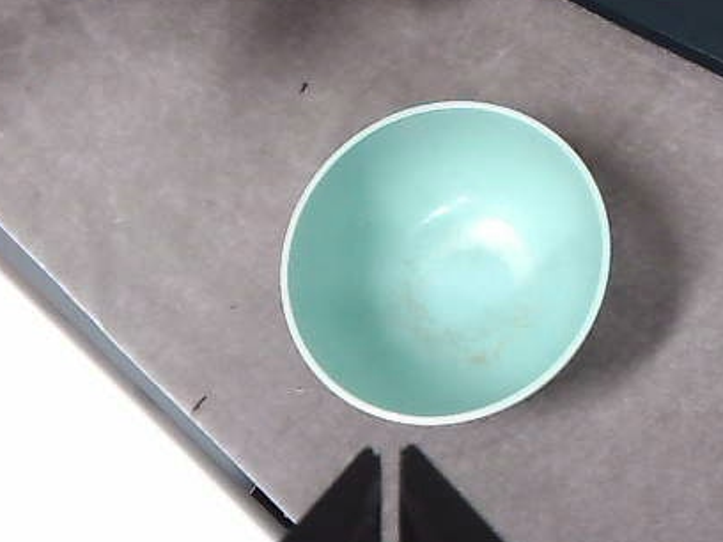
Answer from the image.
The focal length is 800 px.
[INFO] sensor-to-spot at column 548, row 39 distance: 35.2 cm
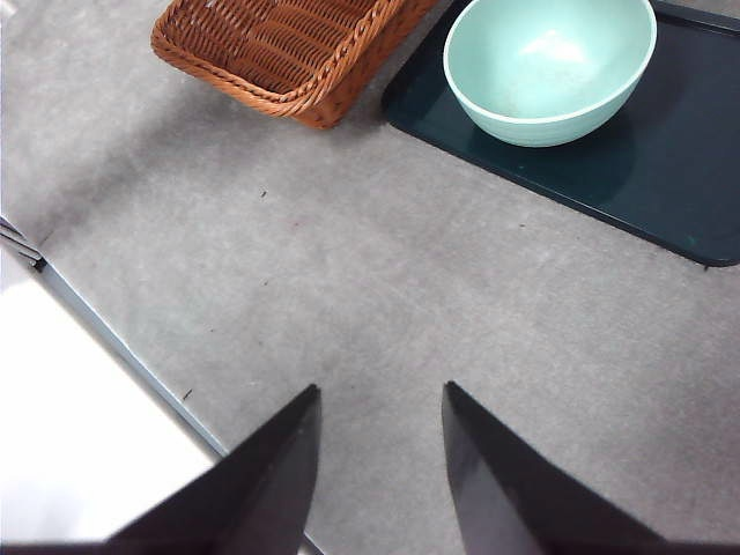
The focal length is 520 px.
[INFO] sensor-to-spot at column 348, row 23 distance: 43.9 cm
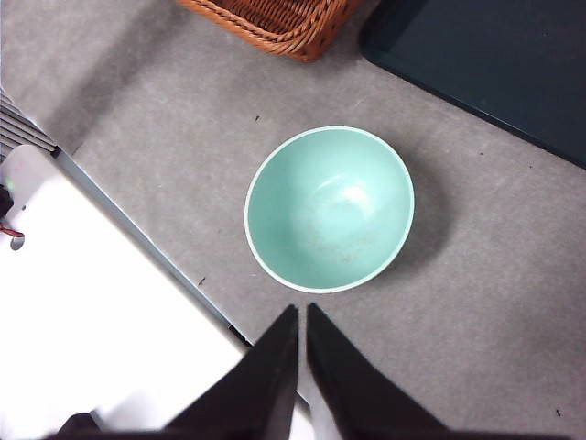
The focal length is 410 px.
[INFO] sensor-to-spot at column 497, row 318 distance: 28.1 cm
